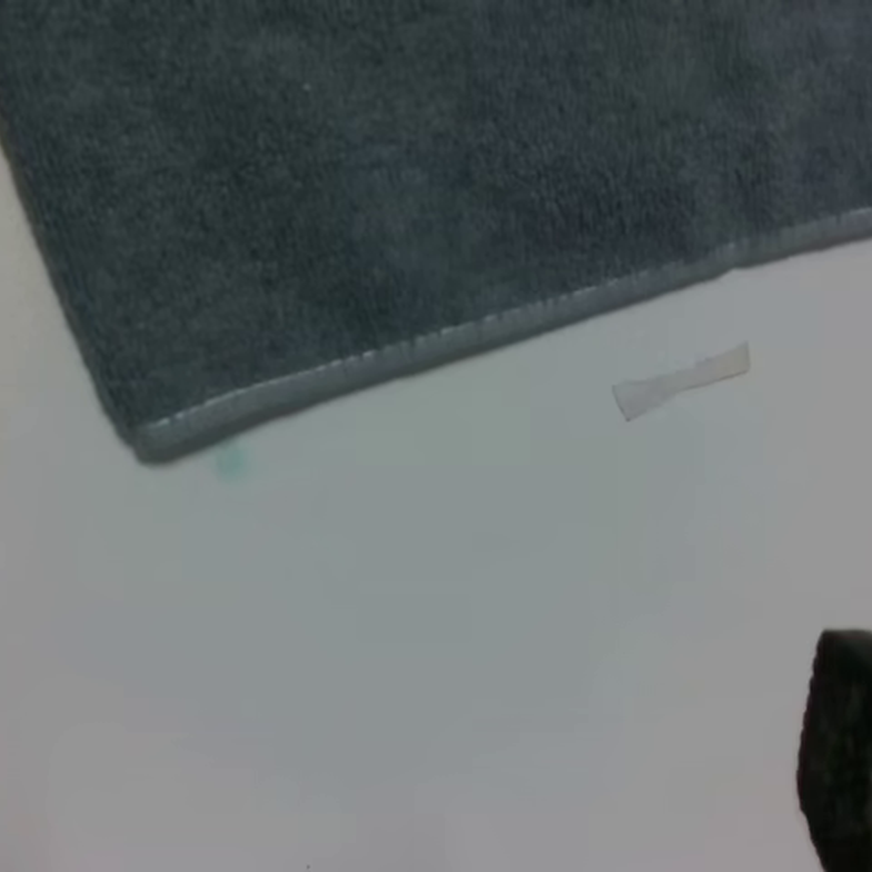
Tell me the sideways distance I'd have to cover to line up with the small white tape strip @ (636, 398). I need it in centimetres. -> Right by 7.7 centimetres.
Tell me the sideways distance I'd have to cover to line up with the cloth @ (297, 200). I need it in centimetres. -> Left by 1.2 centimetres.
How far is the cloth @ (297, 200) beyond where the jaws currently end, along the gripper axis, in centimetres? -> 15.9 centimetres.
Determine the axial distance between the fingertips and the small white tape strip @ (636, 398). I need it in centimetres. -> 17.5 centimetres.
